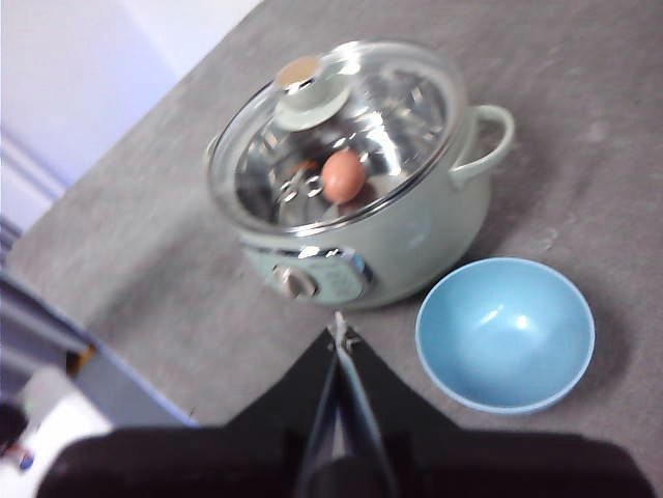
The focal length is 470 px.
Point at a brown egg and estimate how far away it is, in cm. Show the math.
Location: (342, 174)
Edges: (330, 156), (354, 197)
Apparent size = sqrt((354 - 330)^2 + (197 - 156)^2) = 48 px
Physical size: about 4.7 cm
Distance from the camera = focal length * physical size / apparent size = 470 * 4.7 / 48 = 46.0 cm
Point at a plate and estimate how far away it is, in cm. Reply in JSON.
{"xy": [505, 332], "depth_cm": 37.6}
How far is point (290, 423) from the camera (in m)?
0.079
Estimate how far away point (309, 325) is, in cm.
46.3
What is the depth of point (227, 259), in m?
0.564
